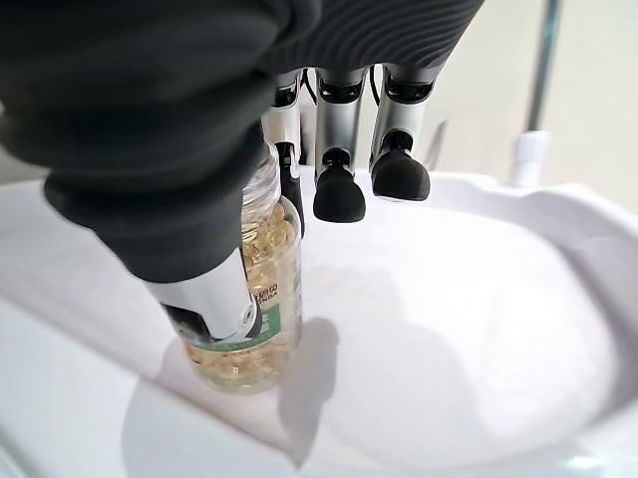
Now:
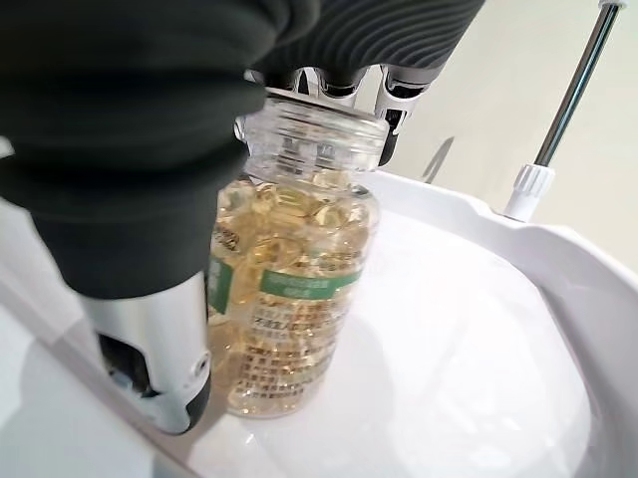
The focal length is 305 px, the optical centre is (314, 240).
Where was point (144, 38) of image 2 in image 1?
on the gripper
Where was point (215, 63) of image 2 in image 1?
on the gripper
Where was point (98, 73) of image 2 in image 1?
on the gripper
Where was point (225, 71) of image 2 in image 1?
on the gripper
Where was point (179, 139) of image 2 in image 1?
on the gripper
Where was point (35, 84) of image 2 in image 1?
on the gripper
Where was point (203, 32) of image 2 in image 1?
on the gripper
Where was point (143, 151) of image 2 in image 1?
on the gripper
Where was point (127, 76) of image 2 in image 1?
on the gripper
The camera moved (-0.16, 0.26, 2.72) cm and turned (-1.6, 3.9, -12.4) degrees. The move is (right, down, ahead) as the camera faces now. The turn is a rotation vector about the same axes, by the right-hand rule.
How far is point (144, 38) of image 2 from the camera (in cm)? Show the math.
Match in image 1: it moves with the camera, so can't triangulate
Estimated depth: about 3.2 cm
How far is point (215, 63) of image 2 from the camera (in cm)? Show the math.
Match in image 1: it moves with the camera, so can't triangulate
Estimated depth: about 3.8 cm
